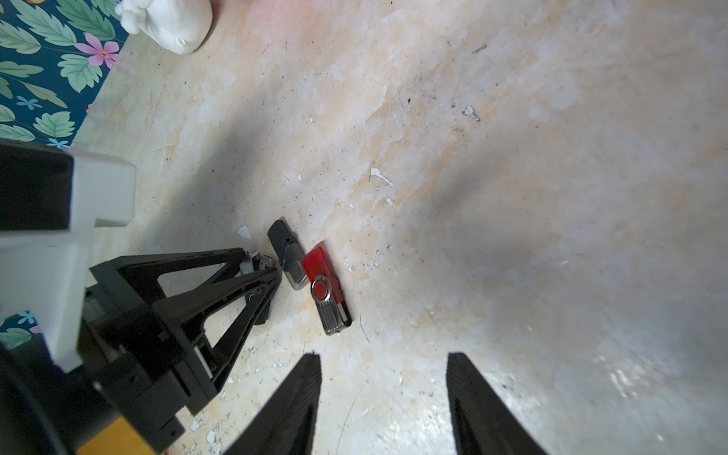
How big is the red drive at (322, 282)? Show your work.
Real span: about 5.5 cm
Opposite edges: (312, 250), (339, 330)
Span in the image = sqrt((339 - 312)^2 + (330 - 250)^2) = 84 px
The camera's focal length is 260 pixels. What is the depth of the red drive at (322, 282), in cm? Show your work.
Distance from the camera = focal length * real span / span in the image = 260 * 5.5 / 84 = 17.0 cm
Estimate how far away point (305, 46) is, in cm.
21.3
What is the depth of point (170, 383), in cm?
12.8
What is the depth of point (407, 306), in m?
0.154
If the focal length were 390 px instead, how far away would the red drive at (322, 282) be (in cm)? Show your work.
Distance from the camera = focal length * real span / span in the image = 390 * 5.5 / 84 = 25.5 cm
